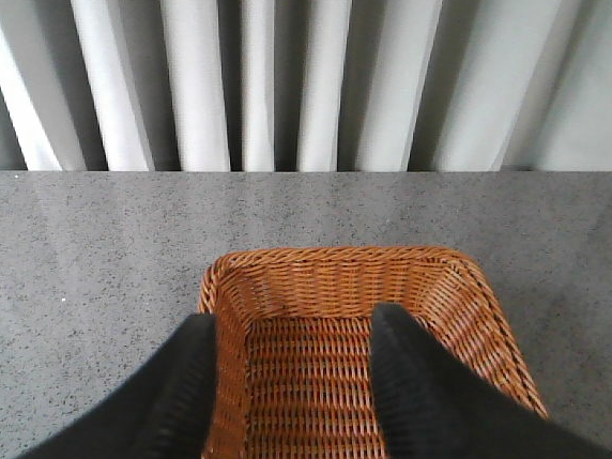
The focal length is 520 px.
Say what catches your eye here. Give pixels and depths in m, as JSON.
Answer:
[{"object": "brown wicker basket", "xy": [327, 270], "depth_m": 0.474}]

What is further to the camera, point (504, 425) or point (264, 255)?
point (264, 255)

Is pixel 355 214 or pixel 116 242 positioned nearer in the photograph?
pixel 116 242

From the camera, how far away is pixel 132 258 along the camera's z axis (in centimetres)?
55.0

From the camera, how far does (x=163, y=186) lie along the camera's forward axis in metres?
0.640

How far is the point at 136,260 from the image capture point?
1.798 ft

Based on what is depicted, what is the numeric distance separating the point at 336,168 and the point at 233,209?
0.156 m

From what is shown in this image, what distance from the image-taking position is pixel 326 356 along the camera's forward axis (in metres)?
0.457

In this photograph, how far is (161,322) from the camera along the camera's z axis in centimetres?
49.2

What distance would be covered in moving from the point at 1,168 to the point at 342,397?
512mm

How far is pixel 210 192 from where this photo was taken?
0.637m

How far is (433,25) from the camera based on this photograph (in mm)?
542

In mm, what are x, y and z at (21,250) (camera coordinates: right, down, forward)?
(-294, 22, 549)

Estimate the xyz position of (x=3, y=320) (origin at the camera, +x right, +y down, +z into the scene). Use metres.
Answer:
(-0.275, 0.082, 0.485)

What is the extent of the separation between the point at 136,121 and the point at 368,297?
339 millimetres

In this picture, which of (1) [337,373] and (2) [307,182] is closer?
(1) [337,373]

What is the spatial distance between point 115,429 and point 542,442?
0.185 feet

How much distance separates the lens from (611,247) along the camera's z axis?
0.607 meters
